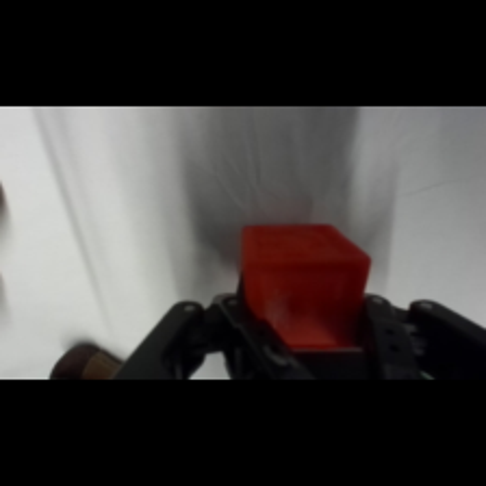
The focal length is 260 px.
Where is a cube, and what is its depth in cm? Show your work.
Location: (300, 285)
Edges: (244, 288), (363, 288)
Size in the image = 363 - 244 = 119 px
Real size ≈ 5.6 cm
Distance from the camera = focal length · real size / size in the image = 260 · 5.6 / 119 = 12.2 cm
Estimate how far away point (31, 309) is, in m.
0.191
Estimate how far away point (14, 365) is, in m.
0.210
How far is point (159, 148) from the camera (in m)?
0.151
